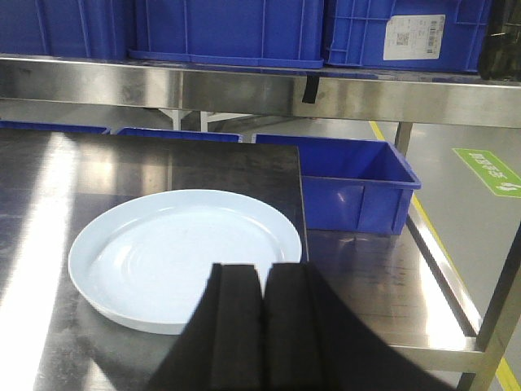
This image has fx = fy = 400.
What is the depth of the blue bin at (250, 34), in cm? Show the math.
True size ≈ 33.7 cm
Edges: (137, 34), (321, 34)
Size in pixels = 321 − 137 = 184 px
Depth = focal length × true size / size in pixels = 400 × 33.7 / 184 = 73.3 cm
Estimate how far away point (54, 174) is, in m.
0.492
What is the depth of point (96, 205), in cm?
42.9
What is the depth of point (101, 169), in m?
0.512
